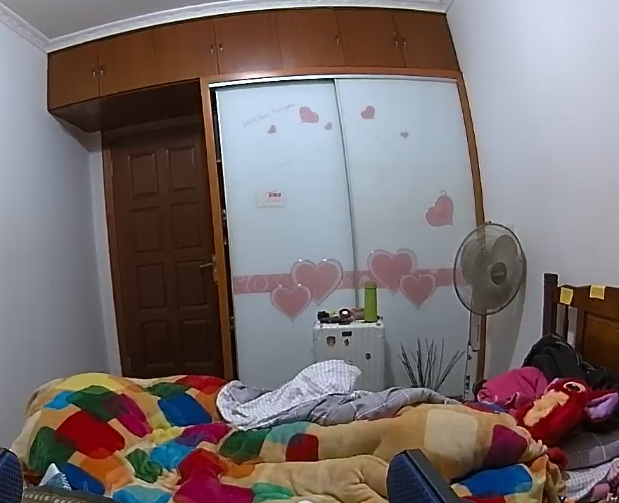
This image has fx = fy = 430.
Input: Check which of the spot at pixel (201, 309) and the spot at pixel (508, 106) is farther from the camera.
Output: The spot at pixel (201, 309)
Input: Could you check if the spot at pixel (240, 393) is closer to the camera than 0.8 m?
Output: No
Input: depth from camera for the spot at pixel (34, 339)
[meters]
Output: 1.94 m
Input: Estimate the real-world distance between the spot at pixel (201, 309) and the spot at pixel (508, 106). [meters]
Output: 2.35 m
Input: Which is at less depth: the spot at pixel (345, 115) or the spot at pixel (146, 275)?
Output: The spot at pixel (345, 115)
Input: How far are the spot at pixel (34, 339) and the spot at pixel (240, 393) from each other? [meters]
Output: 1.41 m
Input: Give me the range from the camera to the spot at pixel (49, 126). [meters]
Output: 2.32 m
